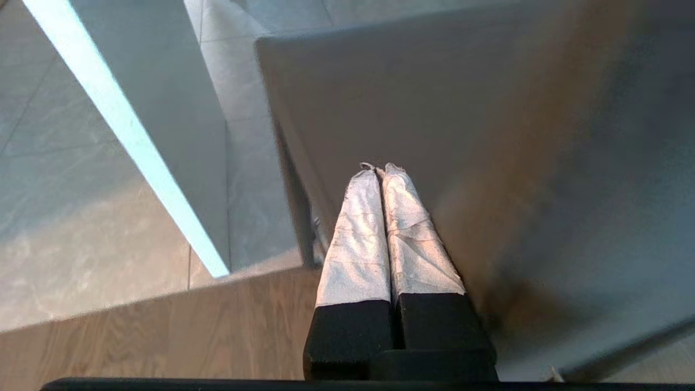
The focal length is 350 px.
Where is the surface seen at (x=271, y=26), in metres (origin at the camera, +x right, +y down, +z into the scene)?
(-0.362, -0.814, 1.634)

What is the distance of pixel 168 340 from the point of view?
76.3 cm

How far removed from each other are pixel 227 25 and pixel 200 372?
151.8 centimetres

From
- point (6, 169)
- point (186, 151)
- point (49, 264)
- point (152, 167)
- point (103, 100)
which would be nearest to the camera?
point (103, 100)

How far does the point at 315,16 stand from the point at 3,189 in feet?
4.513

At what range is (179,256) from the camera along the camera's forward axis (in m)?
0.889

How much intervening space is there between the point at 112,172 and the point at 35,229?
0.792ft

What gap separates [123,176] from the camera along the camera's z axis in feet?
3.485

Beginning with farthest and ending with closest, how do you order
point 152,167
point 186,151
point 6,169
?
point 6,169 → point 186,151 → point 152,167

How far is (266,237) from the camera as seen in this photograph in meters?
0.924

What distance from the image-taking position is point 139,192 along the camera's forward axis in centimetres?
102.1

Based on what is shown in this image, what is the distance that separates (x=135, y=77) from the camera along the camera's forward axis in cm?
51.0

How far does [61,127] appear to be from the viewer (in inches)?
47.74

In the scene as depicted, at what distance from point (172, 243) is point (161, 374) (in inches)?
12.54

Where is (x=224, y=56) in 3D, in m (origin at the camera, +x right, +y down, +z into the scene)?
(-0.523, -0.610, 1.477)

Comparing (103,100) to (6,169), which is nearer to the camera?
(103,100)

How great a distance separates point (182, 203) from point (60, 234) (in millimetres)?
562

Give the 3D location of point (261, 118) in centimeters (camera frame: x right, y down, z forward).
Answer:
(-30.3, -28.8, 122.3)

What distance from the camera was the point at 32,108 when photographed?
128.2cm

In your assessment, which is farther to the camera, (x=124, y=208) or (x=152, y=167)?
(x=124, y=208)

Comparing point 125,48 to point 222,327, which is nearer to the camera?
point 125,48

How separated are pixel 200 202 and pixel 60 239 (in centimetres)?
50.5

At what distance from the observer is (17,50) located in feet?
5.084
